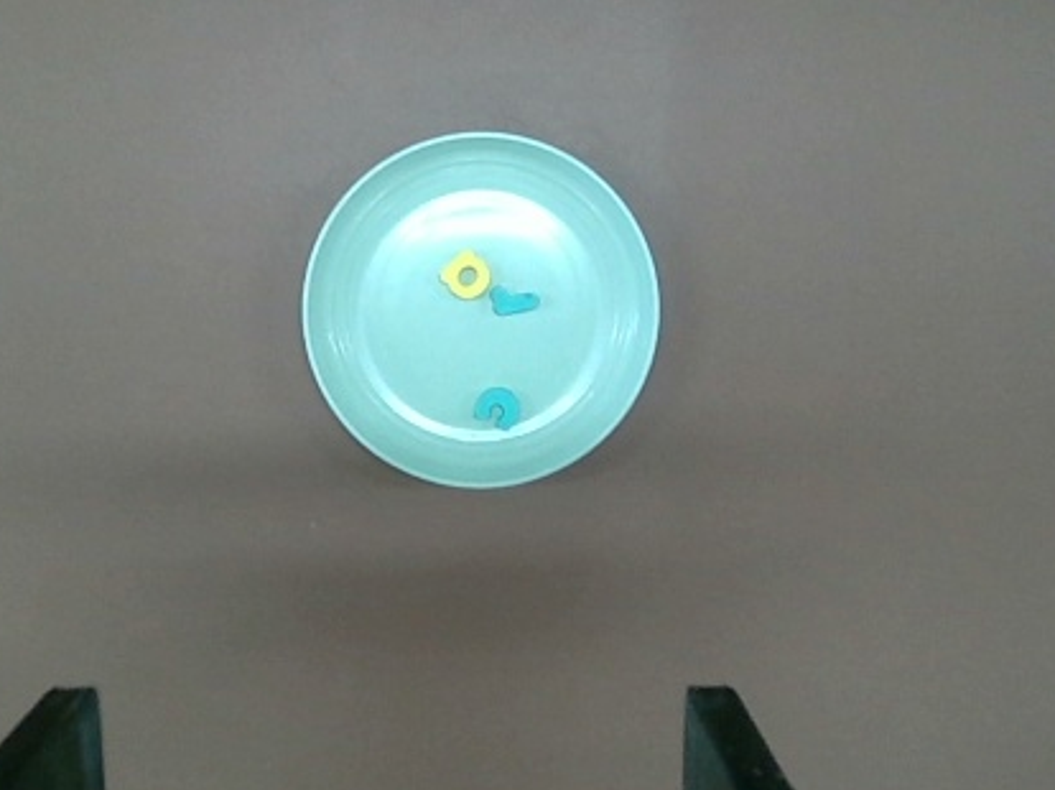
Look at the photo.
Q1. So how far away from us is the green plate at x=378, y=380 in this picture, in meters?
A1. Around 0.564 m.

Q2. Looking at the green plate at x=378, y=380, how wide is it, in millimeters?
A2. Around 199 mm.

